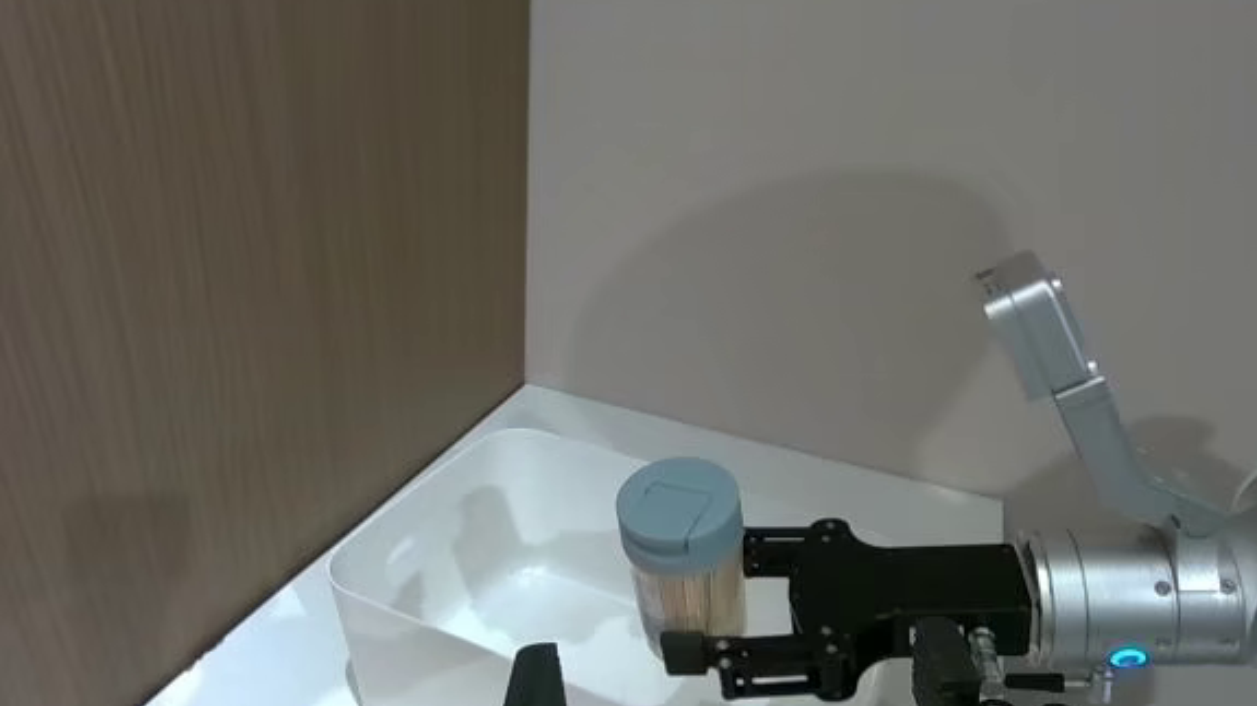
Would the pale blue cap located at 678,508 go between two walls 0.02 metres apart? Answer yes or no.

No

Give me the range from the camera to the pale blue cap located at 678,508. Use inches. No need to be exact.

Roughly 14 inches

